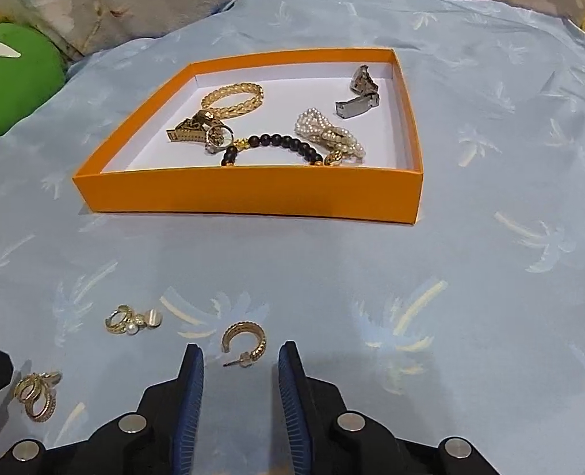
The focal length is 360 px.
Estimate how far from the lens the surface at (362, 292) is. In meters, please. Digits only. 0.150
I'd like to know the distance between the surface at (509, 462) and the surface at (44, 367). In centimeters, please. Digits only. 20.7
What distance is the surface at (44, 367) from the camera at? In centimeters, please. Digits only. 13.5
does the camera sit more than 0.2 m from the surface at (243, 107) Yep.
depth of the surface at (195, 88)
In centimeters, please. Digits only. 34.3
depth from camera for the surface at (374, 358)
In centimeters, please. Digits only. 12.8
